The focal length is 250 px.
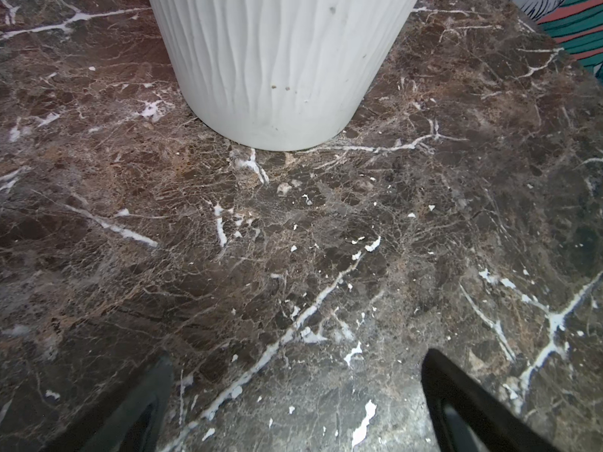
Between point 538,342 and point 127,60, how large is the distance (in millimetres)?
504

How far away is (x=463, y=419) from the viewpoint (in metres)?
0.08

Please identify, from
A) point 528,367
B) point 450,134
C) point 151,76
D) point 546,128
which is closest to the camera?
point 528,367

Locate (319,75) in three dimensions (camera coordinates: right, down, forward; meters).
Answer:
(0.013, -0.104, 0.185)

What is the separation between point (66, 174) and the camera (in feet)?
0.72

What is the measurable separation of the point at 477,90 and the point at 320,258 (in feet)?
1.16

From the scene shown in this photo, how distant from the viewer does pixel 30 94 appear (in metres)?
0.24

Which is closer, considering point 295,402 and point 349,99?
point 295,402

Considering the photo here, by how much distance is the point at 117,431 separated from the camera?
6.7 cm

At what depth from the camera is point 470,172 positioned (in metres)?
0.31

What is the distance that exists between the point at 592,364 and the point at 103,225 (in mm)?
455

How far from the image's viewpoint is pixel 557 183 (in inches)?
13.07

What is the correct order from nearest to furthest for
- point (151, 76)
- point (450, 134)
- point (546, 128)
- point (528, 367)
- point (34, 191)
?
point (34, 191), point (528, 367), point (151, 76), point (450, 134), point (546, 128)

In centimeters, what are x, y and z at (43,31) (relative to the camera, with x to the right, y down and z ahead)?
(-29.1, -20.5, 27.2)

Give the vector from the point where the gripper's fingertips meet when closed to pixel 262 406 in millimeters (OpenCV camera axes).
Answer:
(-25, 74, 91)

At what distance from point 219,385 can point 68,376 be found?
100 mm

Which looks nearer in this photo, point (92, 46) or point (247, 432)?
point (247, 432)

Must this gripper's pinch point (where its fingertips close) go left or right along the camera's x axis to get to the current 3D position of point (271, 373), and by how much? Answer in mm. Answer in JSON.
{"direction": "left", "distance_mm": 19}

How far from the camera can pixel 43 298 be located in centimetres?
18.4

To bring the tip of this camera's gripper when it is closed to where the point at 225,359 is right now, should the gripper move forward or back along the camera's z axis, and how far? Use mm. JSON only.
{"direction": "forward", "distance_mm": 97}

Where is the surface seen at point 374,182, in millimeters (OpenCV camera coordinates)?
(80, -45, 279)

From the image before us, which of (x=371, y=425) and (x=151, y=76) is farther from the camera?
(x=151, y=76)

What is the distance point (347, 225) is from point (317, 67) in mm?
134

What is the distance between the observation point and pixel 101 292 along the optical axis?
0.632ft

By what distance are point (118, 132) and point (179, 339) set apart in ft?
0.64

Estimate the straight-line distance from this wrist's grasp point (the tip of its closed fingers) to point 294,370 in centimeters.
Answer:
11.7

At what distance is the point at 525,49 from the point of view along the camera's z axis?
17.65 inches
